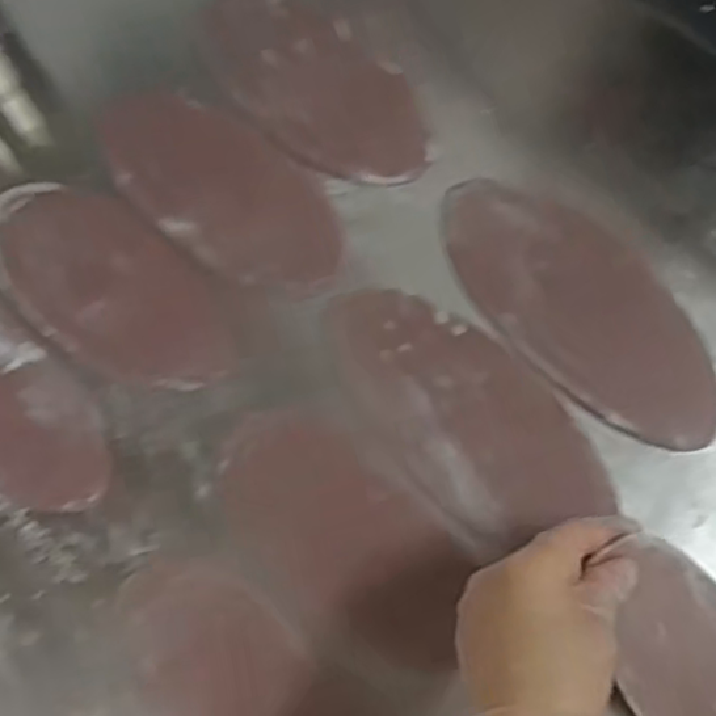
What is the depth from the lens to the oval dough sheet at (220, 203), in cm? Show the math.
Opposite edges: (109, 104), (332, 279)
Physical span across the line of sight ≈ 17.7 cm
Span in the image = √((332 − 109)² + (279 − 104)²) = 283 px
Focal length ≈ 890 px
Distance from the camera = focal length × physical span ÷ span in the image = 890 × 17.7 ÷ 283 = 55.7 cm
